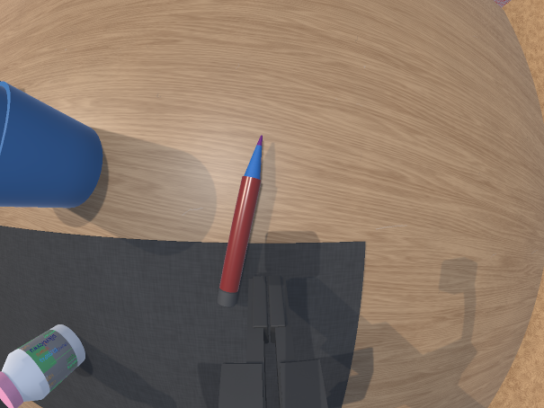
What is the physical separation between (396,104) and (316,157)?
96 millimetres

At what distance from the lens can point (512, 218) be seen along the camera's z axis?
7.57 inches

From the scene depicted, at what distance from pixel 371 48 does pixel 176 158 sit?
205mm

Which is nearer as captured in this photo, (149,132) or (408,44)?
(149,132)

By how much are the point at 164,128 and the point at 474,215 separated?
1.002 ft

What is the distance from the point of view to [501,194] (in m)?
0.190

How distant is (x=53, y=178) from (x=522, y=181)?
1.664ft

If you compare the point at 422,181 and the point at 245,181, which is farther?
the point at 422,181

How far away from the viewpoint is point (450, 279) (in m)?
0.180

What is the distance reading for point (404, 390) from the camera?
0.571ft

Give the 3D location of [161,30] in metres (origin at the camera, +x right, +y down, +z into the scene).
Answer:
(-0.104, -0.166, 0.164)

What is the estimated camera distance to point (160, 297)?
0.515 feet

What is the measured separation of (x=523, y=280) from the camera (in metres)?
0.195

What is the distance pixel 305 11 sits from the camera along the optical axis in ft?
0.575

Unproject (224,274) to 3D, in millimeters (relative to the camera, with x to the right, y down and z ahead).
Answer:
(-32, 47, 150)

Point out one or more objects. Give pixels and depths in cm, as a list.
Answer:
- marker (240,230): 15.0 cm
- mug (35,153): 8.3 cm

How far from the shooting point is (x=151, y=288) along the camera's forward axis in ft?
0.514
